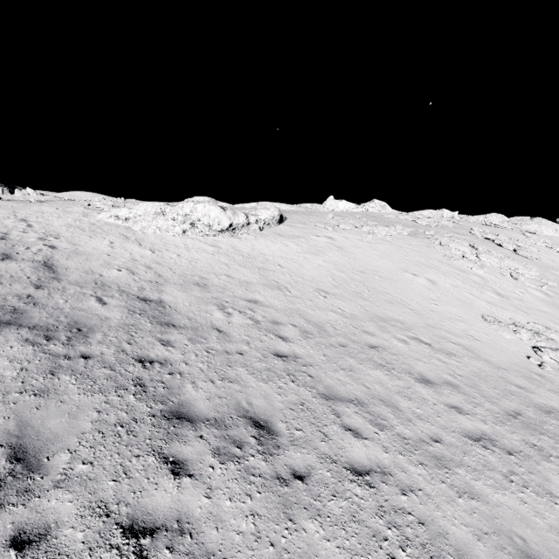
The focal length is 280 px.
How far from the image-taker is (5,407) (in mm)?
5262

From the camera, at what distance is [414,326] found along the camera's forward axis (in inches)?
539

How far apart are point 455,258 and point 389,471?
2215cm

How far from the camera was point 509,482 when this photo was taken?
649cm

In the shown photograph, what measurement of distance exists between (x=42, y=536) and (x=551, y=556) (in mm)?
8317

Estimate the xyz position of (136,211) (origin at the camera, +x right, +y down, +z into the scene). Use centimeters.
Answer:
(-1139, -540, 2230)

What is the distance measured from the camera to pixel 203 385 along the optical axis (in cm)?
716

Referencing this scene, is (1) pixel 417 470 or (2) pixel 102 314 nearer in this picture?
(1) pixel 417 470

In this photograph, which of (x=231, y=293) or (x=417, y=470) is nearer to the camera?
(x=417, y=470)

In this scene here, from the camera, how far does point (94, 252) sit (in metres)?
15.5

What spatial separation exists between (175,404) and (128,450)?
1370 mm

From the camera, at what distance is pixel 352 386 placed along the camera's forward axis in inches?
341

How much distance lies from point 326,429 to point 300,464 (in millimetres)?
1287

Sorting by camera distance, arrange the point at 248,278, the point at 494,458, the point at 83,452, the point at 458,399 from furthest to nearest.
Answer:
1. the point at 248,278
2. the point at 458,399
3. the point at 494,458
4. the point at 83,452

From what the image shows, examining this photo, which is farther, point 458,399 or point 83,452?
point 458,399

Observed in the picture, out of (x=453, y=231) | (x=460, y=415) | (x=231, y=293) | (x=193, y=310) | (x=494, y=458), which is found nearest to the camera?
(x=494, y=458)

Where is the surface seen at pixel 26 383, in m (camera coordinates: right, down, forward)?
(-5.35, 2.19, 5.91)

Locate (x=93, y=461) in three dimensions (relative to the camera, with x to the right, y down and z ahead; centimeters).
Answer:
(-311, 305, 469)

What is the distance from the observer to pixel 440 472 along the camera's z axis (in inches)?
247

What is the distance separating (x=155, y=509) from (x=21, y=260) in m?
13.6

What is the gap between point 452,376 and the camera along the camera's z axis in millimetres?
10328

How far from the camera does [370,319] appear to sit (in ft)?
44.4

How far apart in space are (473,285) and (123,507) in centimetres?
2261
